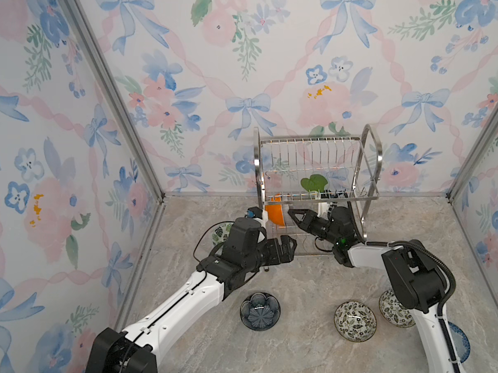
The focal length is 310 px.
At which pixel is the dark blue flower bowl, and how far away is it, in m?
(260, 311), 0.907 m
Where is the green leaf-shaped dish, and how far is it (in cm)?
(315, 183), 87.7 cm
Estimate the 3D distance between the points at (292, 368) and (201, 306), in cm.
40.9
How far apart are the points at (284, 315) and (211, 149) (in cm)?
63.4
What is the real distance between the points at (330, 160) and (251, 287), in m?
0.55
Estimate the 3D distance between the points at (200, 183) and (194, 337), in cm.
61.0
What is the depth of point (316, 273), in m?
1.01
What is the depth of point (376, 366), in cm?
83.0
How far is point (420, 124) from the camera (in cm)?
103.8
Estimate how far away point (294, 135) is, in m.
1.07
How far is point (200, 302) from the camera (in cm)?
52.5
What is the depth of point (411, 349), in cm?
85.8
